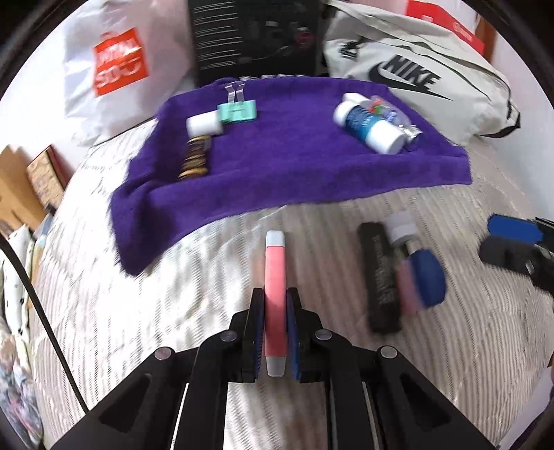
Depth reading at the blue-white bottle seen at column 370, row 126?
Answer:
6.8 inches
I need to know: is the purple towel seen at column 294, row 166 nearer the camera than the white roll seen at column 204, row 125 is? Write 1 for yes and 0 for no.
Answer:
1
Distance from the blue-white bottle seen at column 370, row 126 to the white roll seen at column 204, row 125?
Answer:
6.6 inches
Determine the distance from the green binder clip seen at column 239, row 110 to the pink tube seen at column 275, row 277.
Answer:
8.0 inches
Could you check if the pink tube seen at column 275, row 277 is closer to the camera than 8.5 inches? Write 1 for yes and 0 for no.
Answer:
1
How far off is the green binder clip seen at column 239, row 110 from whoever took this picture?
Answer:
8.5 inches
